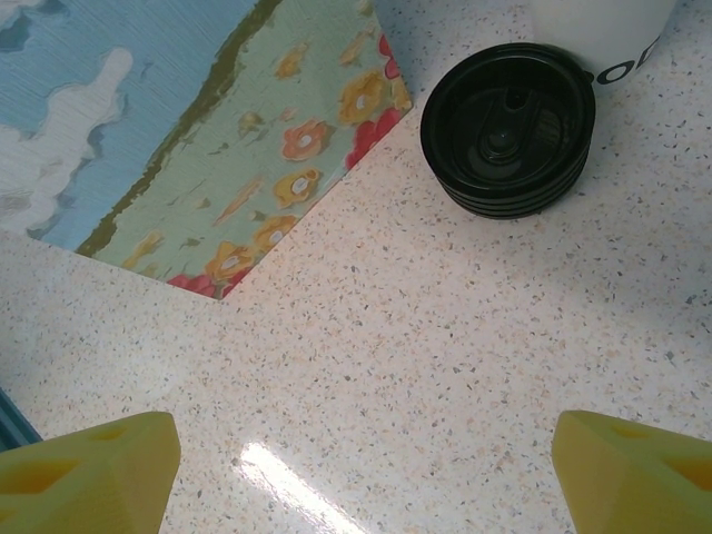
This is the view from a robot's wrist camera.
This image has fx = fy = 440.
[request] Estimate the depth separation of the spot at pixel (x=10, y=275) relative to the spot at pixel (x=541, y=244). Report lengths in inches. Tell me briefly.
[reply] By about 7.5 inches.
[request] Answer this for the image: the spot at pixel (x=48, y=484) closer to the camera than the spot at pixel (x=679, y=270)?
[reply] yes
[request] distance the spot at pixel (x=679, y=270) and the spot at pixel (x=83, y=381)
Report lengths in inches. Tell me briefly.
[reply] The distance is about 17.5 inches.
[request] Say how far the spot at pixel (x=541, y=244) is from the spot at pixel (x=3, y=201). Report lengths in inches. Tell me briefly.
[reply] 10.8 inches
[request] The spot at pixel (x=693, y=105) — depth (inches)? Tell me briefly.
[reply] 9.9 inches from the camera.
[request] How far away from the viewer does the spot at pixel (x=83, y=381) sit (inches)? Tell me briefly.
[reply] It's 14.7 inches away.
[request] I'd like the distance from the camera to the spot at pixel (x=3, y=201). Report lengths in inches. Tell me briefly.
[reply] About 7.2 inches.
